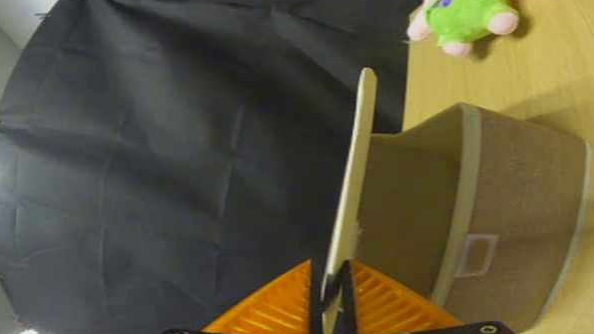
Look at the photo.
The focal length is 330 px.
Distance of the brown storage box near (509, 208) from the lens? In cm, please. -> About 19.1 cm.
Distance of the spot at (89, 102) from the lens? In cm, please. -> About 81.5 cm.
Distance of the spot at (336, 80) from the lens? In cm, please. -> About 99.8 cm.
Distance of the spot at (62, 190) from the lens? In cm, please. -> About 77.4 cm.
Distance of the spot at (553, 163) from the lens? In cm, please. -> About 20.3 cm.
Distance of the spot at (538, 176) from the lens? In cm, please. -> About 19.8 cm.
